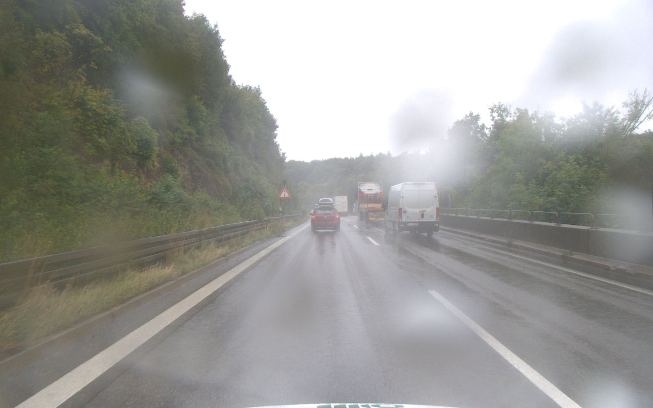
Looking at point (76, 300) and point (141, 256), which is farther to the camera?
point (141, 256)

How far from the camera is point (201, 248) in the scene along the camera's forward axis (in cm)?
1499

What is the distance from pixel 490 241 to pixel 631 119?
2368cm

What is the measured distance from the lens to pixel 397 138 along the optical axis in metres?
50.7

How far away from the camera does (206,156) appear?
44.1 meters

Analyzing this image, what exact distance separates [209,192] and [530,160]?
76.9ft

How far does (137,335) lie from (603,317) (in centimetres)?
616

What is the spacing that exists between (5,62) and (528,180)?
1041 inches

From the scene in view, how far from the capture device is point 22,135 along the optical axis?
54.4ft

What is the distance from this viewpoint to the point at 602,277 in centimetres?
1177

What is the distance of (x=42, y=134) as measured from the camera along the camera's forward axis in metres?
17.4

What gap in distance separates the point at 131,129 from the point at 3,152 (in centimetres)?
1403

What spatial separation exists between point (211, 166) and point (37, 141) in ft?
95.4

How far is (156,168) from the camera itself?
33.5 meters

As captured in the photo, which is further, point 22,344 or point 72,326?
point 72,326

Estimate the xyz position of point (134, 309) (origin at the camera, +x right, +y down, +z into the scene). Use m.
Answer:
(-2.82, 1.48, 7.85)

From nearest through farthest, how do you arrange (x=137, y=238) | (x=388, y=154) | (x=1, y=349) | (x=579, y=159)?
(x=1, y=349)
(x=137, y=238)
(x=579, y=159)
(x=388, y=154)

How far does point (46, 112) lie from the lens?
19009mm

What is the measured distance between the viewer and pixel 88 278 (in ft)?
26.5

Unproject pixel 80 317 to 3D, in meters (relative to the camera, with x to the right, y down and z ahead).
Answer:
(-2.94, 1.29, 6.42)

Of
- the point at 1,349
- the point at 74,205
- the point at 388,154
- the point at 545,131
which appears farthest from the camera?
the point at 388,154

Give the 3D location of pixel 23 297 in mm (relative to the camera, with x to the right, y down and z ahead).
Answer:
(-3494, 1051, 6234)

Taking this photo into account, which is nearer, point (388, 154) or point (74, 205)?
point (74, 205)
